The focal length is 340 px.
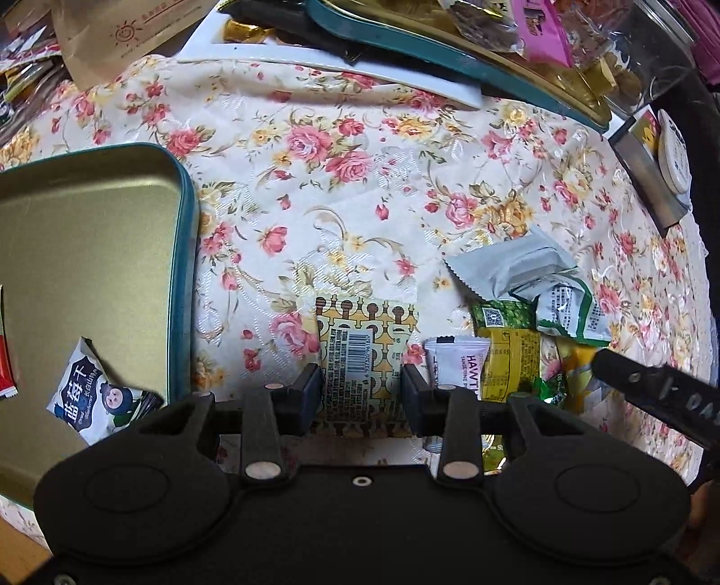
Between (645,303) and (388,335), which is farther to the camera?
(645,303)

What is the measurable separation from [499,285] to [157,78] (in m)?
0.245

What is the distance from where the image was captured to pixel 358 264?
0.183 meters

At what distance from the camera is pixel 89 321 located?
143 millimetres

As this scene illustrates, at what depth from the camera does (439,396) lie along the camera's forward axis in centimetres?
10.1

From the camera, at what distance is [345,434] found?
0.534 ft

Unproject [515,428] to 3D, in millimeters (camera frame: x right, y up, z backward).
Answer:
(40, -36, -78)

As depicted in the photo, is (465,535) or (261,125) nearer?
(465,535)

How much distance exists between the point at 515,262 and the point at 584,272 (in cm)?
8.1

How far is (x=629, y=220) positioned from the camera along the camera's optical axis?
245 mm

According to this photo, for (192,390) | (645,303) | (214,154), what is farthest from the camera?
(645,303)

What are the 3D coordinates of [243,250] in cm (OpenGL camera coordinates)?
(-6.4, 2.3, -17.1)

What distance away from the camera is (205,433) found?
7.4 cm

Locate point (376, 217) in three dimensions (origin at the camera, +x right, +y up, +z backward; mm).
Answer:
(7, 43, -190)

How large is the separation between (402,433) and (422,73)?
0.779 ft

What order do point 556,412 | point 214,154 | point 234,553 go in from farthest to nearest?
point 214,154, point 556,412, point 234,553

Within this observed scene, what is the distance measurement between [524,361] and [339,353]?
4.29 inches

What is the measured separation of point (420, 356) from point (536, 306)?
3.19 inches

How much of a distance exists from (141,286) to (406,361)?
152mm

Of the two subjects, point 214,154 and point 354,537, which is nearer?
point 354,537

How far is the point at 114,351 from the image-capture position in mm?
145

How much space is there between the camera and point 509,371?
17.8 centimetres

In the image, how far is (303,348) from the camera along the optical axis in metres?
0.169
